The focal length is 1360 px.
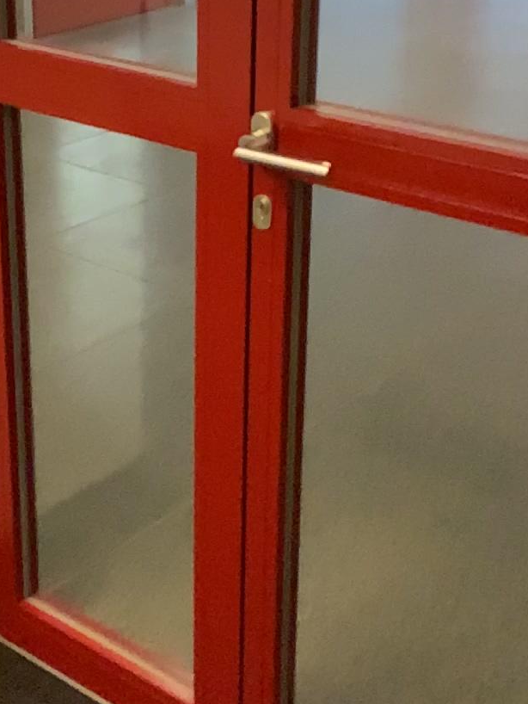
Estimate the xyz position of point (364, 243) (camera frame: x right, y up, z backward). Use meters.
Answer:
(0.32, 0.35, -4.34)

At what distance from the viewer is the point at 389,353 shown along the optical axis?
3.65 meters

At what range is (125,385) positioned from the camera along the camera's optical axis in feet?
10.4

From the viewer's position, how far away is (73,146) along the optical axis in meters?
2.65

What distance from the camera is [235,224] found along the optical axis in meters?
1.77

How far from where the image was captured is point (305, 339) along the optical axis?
371 cm

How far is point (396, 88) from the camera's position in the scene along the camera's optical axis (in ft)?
15.3

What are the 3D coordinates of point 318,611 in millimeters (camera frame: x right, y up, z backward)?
(100, -482, -2623)

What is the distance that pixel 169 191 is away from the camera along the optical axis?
2872 mm

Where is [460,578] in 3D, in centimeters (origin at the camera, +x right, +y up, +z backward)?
(38, -43, -272)

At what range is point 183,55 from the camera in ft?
5.85

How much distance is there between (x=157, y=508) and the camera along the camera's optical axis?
114 inches
